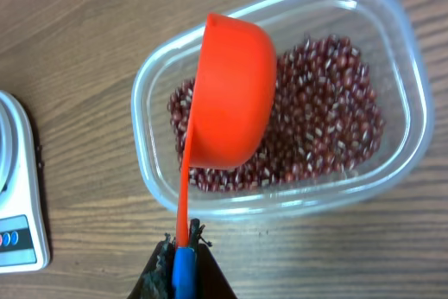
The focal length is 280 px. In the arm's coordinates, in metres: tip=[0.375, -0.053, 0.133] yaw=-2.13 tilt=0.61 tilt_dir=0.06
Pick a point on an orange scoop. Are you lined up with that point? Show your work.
Orange scoop: pixel (232, 98)
Spot straight below the gripper: (237, 222)
Gap right in the image ≈ 0.012 m
Gap up in the image ≈ 0.056 m
Image right, in the arm's axes = (cos(yaw), sin(yaw)) = (cos(-2.13), sin(-2.13)) = (-0.531, -0.848)
Image up, in the arm's axes = (-sin(yaw), cos(yaw)) = (0.848, -0.531)
Move = gap right × image right + gap up × image up = 0.012 × (-0.531, -0.848) + 0.056 × (0.848, -0.531) = (0.041, -0.040) m
Goal = tip + move = (0.375, -0.053) + (0.041, -0.040) = (0.416, -0.093) m
Distance to move = √(0.041² + (-0.040)²) = 0.057 m
Lined up (within 0.02 m)? 0.057 ≥ 0.02, so no
